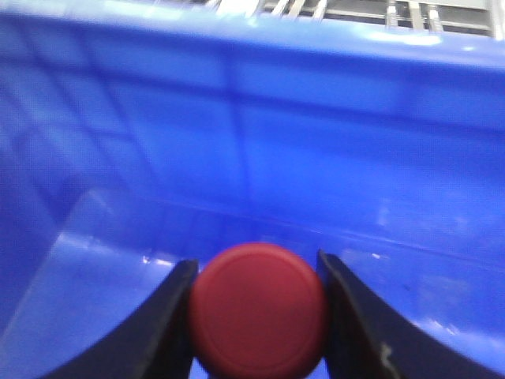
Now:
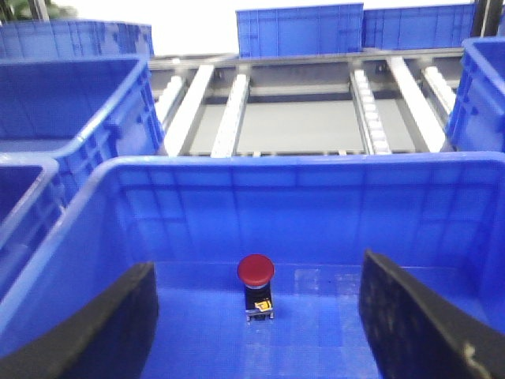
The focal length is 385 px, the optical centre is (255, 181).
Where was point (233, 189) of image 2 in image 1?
[232, 99]
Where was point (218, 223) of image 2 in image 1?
[200, 155]
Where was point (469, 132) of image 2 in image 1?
out of view
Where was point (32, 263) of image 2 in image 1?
out of view
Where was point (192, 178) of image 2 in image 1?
[129, 57]
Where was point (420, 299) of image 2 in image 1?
on the gripper
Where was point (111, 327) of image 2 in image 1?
on the gripper
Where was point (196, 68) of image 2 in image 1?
out of view
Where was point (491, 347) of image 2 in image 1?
on the gripper
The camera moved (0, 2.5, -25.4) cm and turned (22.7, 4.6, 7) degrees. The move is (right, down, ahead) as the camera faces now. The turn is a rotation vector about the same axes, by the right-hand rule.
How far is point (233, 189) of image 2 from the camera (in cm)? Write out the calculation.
In image 1: (232, 99)
Lens distortion: small
With the camera's turn undone = (232, 99) rotated by (-22.7, -4.6, -7) degrees = (200, 259)
Parallax in y = 259 - 189 = 70 px
Pixels from centre = 259 - 181 = 78 px
Depth = (focal length * move down - pixels from centre * move ahead) / parallax = (385 * 2.5 - 78 * (-25.4)) / 70 = (962.5 - (-1981.2)) / 70 = 2943.7 / 70 = 42.1 cm
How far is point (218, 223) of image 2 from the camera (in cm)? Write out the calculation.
In image 1: (200, 155)
Lens distortion: small
With the camera's turn undone = (200, 155) rotated by (-22.7, -4.6, -7) degrees = (170, 323)
Parallax in y = 323 - 223 = 100 px
Pixels from centre = 323 - 181 = 142 px
Depth = (focal length * move down - pixels from centre * move ahead) / parallax = (385 * 2.5 - 142 * (-25.4)) / 100 = (962.5 - (-3606.8)) / 100 = 4569.3 / 100 = 45.7 cm
